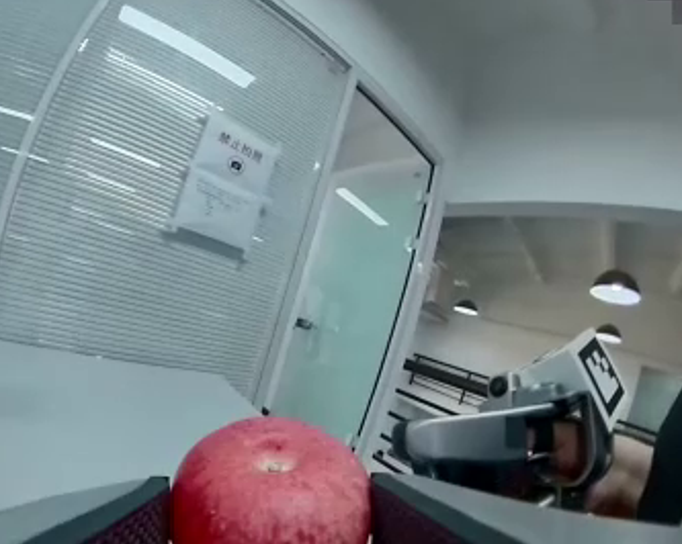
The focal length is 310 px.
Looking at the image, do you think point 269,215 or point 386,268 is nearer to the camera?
point 269,215

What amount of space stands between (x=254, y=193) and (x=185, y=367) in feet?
2.474

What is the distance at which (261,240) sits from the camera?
4.170ft

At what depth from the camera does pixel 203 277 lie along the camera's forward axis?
1.097 m

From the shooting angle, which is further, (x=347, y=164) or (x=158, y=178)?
(x=347, y=164)

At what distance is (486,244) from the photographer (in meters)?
4.579

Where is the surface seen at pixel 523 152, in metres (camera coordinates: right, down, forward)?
(1.310, -0.880, 2.121)

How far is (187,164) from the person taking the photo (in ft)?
3.400

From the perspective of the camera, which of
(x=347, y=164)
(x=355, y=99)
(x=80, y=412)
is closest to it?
(x=80, y=412)

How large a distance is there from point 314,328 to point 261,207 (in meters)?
1.251

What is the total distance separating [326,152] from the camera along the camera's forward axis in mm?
1492

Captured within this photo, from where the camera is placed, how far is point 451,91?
7.778 feet

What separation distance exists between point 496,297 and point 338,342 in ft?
13.173

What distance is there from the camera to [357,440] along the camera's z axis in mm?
1874

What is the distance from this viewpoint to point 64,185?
746 mm

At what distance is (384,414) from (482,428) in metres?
1.976

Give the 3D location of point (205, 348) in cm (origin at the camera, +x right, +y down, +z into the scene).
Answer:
(-52.8, 29.4, 110.6)

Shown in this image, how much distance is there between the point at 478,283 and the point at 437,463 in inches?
225.67

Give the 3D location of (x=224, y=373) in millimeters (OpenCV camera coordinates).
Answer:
(-478, 415, 1162)

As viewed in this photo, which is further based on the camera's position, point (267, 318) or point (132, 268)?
point (267, 318)

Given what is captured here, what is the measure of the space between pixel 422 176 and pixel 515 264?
127.52 inches

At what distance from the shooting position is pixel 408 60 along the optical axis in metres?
1.964

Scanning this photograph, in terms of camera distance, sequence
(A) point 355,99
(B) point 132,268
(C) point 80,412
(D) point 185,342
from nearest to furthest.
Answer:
(C) point 80,412
(B) point 132,268
(D) point 185,342
(A) point 355,99
